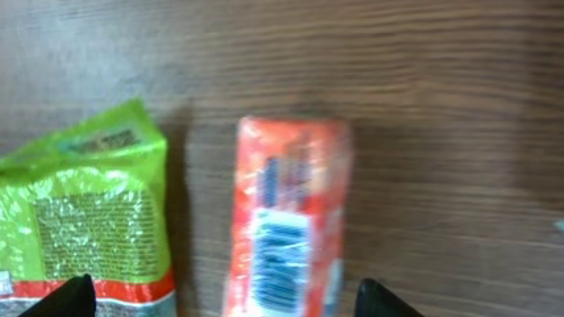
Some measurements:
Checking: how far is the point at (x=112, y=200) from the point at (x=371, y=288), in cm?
12
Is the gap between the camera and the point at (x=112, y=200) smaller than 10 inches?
yes
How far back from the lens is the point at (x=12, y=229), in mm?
184
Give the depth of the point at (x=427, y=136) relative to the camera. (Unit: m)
0.16
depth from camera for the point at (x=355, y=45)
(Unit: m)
0.16
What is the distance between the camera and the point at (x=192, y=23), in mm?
176
